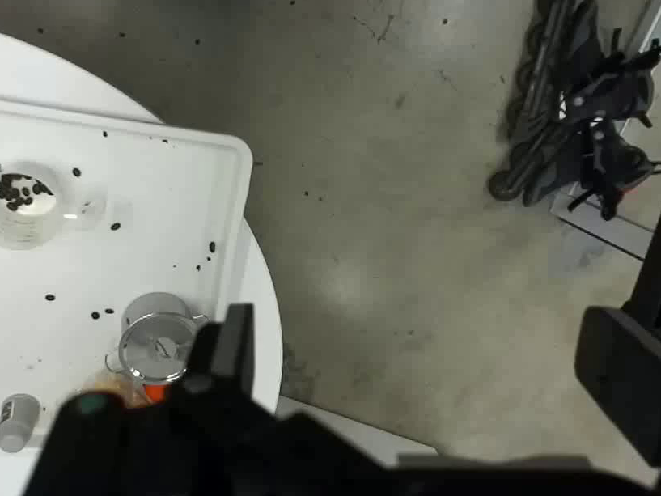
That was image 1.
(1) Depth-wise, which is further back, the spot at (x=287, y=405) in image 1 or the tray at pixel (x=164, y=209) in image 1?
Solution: The spot at (x=287, y=405) in image 1 sits farther back.
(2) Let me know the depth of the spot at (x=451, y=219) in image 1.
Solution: I'd say 1.67 m.
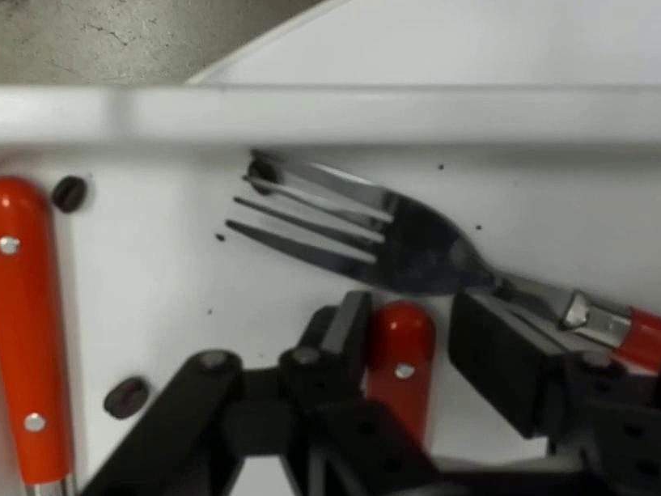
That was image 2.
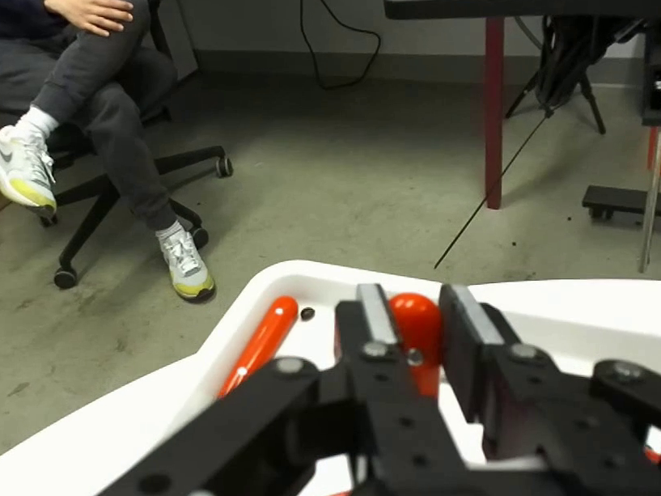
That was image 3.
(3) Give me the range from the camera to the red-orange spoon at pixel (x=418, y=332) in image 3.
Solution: Its depth is about 0.16 m.
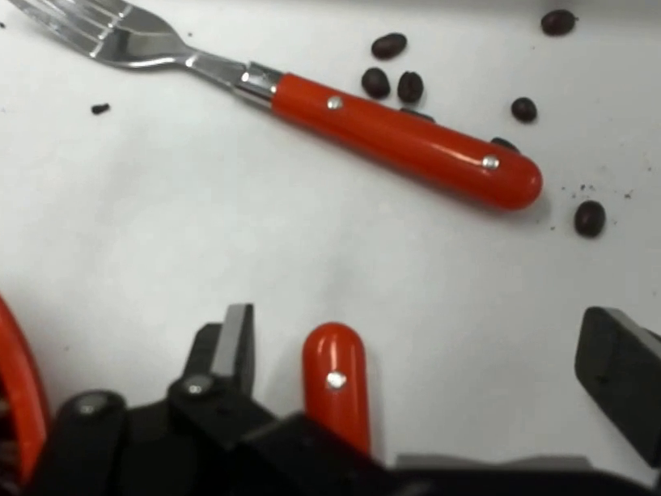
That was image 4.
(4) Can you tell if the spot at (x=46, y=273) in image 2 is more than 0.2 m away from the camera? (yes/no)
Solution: no
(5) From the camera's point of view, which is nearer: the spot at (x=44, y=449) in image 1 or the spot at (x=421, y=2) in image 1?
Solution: The spot at (x=44, y=449) in image 1 is closer to the camera.
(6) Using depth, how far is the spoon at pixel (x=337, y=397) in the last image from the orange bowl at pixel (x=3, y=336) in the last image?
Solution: Estimated: 0.08 m.
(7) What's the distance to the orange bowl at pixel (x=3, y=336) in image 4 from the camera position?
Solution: About 0.12 m.
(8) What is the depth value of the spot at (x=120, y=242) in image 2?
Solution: I'd say 0.15 m.
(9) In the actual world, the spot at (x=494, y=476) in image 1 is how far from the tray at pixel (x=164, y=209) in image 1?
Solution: The distance is about 0.65 m.
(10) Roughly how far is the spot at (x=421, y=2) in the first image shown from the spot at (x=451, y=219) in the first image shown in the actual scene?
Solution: Around 0.57 m.
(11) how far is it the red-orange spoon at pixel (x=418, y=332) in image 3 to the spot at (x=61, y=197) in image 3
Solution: roughly 2.09 m
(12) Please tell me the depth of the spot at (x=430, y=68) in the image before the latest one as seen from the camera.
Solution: Looks like 2.49 m.
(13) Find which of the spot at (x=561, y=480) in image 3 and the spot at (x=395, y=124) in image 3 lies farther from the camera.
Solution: The spot at (x=395, y=124) in image 3, by depth.
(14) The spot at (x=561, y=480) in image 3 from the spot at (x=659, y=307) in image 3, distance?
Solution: roughly 0.30 m
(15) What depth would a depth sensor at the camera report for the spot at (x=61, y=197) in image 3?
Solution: That's 2.01 m.
